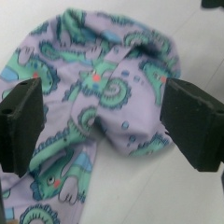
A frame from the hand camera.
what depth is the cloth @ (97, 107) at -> 0.185 meters
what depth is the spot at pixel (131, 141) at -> 0.199 meters
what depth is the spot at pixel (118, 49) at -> 0.232 meters
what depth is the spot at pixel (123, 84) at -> 0.209 meters
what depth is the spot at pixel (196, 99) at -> 0.090 meters
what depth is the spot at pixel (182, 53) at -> 0.347 meters
